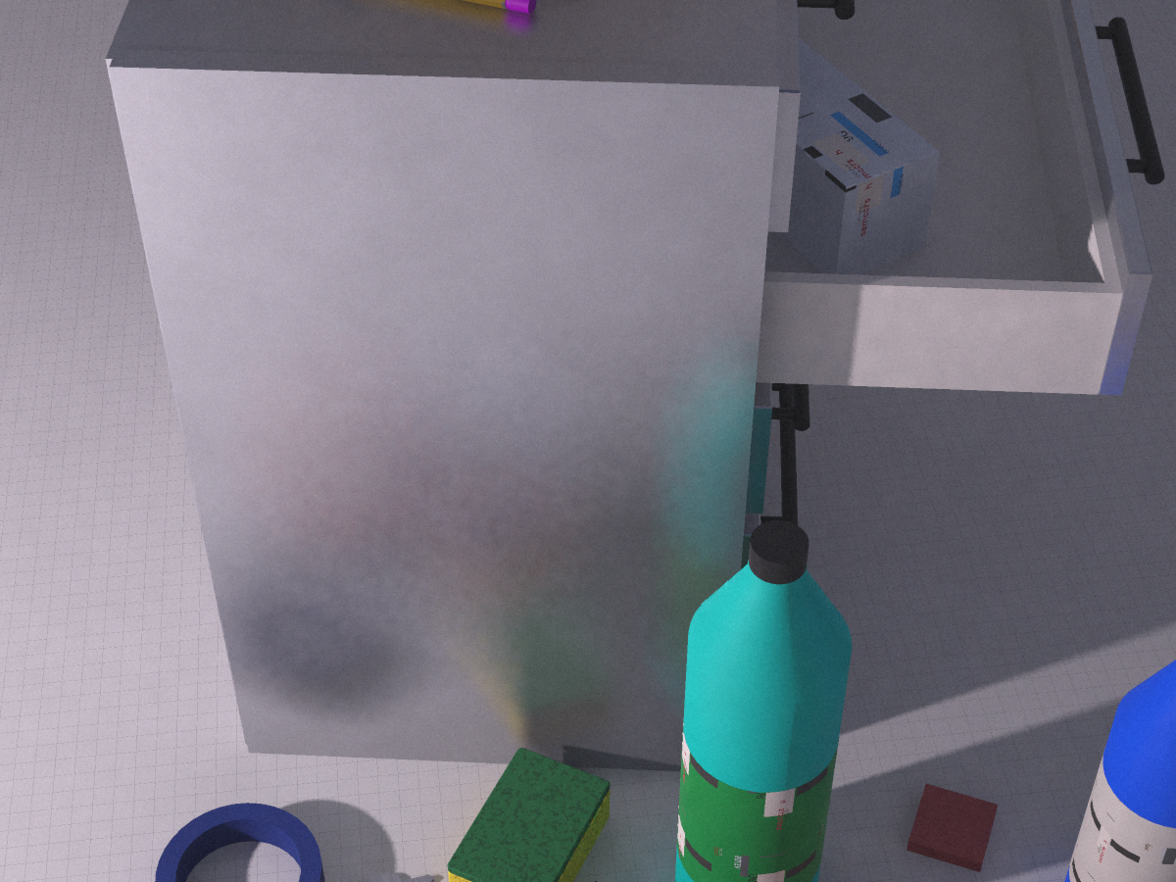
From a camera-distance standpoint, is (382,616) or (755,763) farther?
(382,616)

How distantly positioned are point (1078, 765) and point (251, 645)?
53.9 cm

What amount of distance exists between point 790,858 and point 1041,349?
32.8 centimetres

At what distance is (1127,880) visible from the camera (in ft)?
3.664

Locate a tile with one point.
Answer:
(952, 827)

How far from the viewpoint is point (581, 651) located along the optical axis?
120.0 cm

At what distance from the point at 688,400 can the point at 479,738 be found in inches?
12.99

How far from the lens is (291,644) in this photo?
47.66 inches

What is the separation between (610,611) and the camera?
1.172 metres

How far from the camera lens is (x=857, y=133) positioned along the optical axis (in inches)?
43.60

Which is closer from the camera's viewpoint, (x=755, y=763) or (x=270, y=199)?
(x=270, y=199)

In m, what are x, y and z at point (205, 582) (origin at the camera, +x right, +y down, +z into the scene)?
(-0.271, 0.100, 1.398)

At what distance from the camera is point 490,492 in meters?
1.106

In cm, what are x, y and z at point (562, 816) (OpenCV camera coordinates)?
(-1.6, 23.1, 121.2)

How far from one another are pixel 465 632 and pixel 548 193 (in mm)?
339

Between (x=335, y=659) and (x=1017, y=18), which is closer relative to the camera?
(x=335, y=659)

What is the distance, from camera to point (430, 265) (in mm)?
992

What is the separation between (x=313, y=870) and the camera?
120.0 cm
